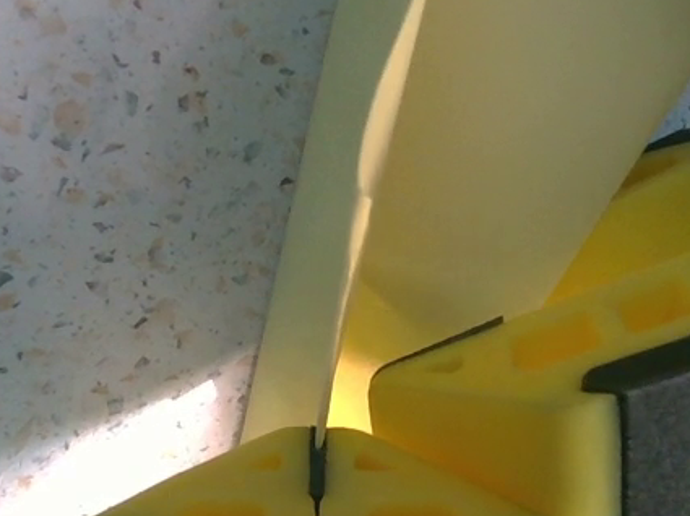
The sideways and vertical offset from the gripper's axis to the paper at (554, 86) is 4.3 centimetres right and 4.3 centimetres up.
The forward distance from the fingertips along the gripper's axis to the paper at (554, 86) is 5.0 centimetres.
